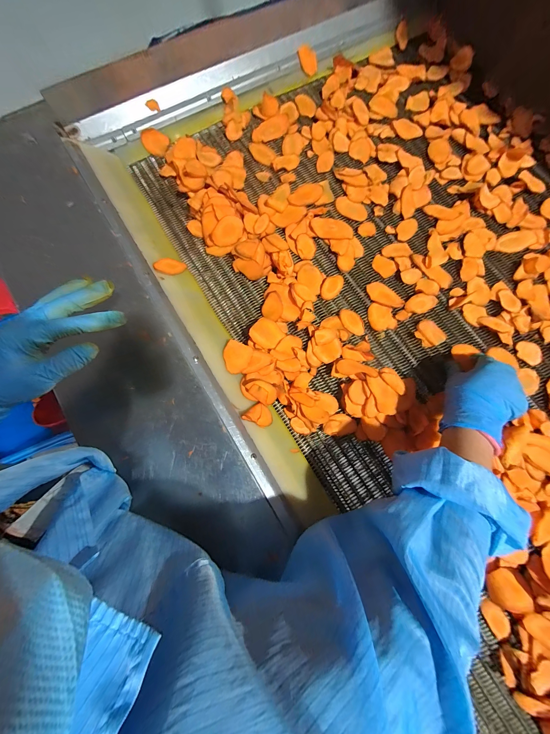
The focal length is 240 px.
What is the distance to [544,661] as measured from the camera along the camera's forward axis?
0.994ft

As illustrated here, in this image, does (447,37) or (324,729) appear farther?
(447,37)

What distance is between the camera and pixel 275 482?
12.75 inches

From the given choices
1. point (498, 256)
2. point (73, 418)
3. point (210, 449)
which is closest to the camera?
point (210, 449)

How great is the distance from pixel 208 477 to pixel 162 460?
0.07 metres

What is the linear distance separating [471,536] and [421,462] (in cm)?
7.1

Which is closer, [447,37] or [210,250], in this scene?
[210,250]

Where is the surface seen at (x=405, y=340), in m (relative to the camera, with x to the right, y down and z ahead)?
(0.223, -0.045, 0.412)

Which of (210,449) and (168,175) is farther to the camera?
(168,175)

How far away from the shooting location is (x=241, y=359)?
0.37 metres

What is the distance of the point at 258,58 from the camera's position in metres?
0.50

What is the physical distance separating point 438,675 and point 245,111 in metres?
0.85

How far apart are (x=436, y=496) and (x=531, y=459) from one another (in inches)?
9.57

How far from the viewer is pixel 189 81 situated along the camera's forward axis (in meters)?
0.48

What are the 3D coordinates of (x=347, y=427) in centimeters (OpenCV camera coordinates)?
(11.4, 9.6, 38.1)

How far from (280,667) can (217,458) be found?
202 millimetres

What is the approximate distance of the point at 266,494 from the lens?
1.028ft

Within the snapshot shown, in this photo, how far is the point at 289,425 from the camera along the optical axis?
15.13 inches

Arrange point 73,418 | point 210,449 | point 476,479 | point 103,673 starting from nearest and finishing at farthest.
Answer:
1. point 103,673
2. point 476,479
3. point 210,449
4. point 73,418

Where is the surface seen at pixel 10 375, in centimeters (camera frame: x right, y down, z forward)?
(-25.4, 0.8, 23.2)

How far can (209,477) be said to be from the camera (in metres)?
0.32

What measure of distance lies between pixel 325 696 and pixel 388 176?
2.240ft

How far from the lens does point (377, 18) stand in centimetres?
52.8
